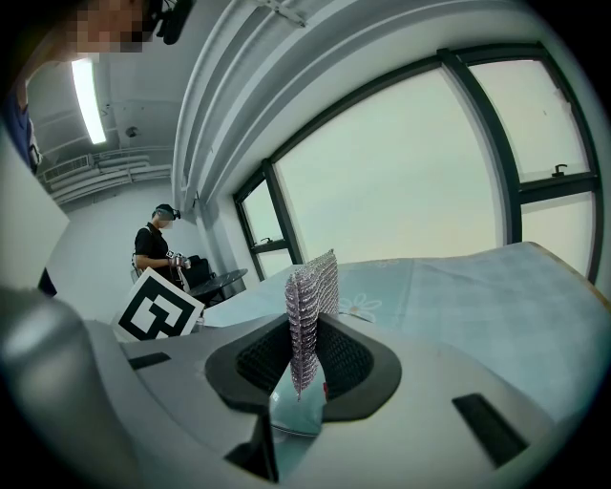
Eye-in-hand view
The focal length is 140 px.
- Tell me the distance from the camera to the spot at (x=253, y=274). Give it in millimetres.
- 2119 mm.
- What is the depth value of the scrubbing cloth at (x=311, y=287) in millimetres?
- About 85 mm from the camera.
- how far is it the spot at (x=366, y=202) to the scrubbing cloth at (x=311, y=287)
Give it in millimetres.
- Around 1004 mm, point to point.
